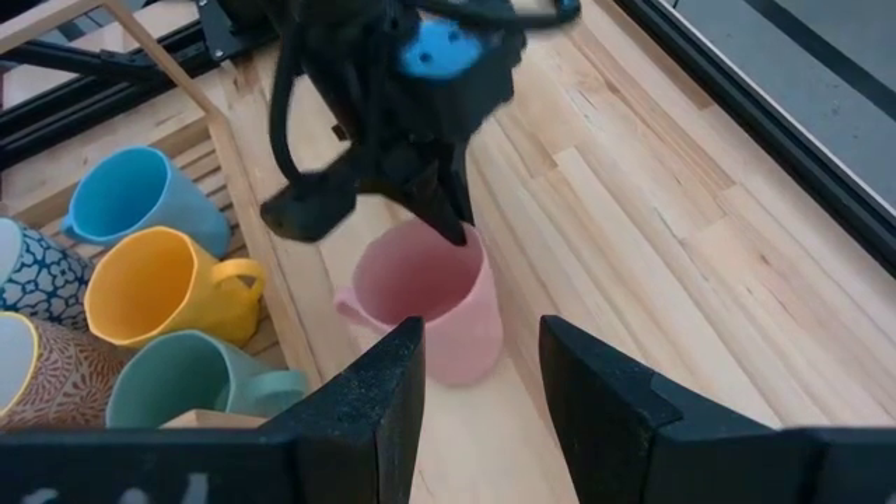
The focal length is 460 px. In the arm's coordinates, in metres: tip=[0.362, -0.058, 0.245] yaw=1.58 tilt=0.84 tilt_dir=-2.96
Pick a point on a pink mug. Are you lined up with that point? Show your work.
Pink mug: at (422, 277)
Going straight down, the gripper lands at: (527, 434)
Error right in the picture ≈ -0.067 m
Error up in the picture ≈ 0.103 m
Picture right, in the arm's axes = (cos(yaw), sin(yaw)) = (cos(1.58), sin(1.58)) = (-0.009, 1.000)
Picture up, in the arm's axes = (-sin(yaw), cos(yaw)) = (-1.000, -0.009)
Move = error right · picture right + error up · picture up = -0.067 · (-0.009, 1.000) + 0.103 · (-1.000, -0.009) = (-0.102, -0.068) m
Goal = tip + move = (0.362, -0.058) + (-0.102, -0.068) = (0.260, -0.126) m
Distance to move = √((-0.102)² + (-0.068)²) = 0.123 m
Lined up (within 0.02 m)? 0.123 ≥ 0.02, so no
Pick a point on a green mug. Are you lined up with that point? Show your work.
Green mug: at (191, 371)
Going straight down, the gripper lands at: (527, 434)
Error right in the picture ≈ -0.229 m
Error up in the picture ≈ 0.036 m
Picture right, in the arm's axes = (cos(yaw), sin(yaw)) = (cos(1.58), sin(1.58)) = (-0.009, 1.000)
Picture up, in the arm's axes = (-sin(yaw), cos(yaw)) = (-1.000, -0.009)
Move = error right · picture right + error up · picture up = -0.229 · (-0.009, 1.000) + 0.036 · (-1.000, -0.009) = (-0.034, -0.229) m
Goal = tip + move = (0.362, -0.058) + (-0.034, -0.229) = (0.328, -0.287) m
Distance to move = √((-0.034)² + (-0.229)²) = 0.232 m
Lined up (within 0.02 m)? 0.232 ≥ 0.02, so no
